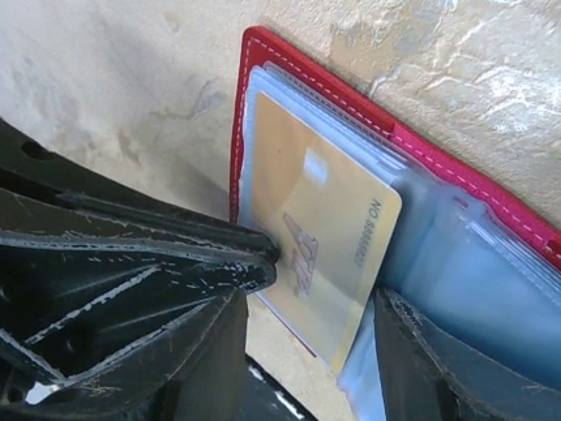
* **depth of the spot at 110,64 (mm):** 249
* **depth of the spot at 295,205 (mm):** 156
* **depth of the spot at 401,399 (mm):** 105
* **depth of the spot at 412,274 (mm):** 131
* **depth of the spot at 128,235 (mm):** 151
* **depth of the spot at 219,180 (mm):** 205
